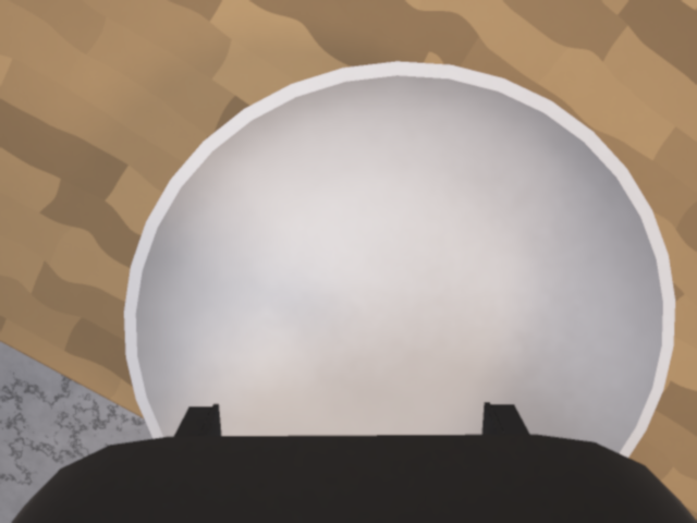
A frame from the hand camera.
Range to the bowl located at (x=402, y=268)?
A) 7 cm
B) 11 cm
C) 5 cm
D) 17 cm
D) 17 cm
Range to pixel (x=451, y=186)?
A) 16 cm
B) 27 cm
A) 16 cm
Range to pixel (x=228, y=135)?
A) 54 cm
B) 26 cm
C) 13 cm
C) 13 cm
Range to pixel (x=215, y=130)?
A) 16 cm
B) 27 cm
A) 16 cm
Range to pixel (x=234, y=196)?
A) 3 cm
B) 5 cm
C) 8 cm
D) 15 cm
D) 15 cm
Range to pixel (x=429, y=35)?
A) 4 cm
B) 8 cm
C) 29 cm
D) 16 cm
D) 16 cm
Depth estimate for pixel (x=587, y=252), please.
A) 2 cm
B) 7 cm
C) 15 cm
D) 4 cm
C) 15 cm
